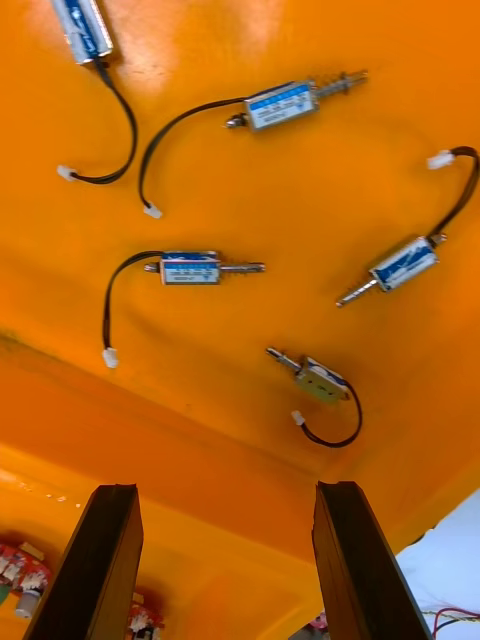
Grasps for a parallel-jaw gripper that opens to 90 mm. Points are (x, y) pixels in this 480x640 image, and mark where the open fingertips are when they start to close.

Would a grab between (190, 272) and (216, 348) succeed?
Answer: No

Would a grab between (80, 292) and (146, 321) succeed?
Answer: Yes

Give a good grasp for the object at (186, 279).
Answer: [[158, 227], [177, 299]]

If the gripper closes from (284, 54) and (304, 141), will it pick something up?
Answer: Yes

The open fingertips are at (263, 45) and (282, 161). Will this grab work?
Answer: Yes

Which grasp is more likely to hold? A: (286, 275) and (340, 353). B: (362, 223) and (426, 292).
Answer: B

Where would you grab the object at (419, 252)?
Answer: [[358, 243], [393, 297]]

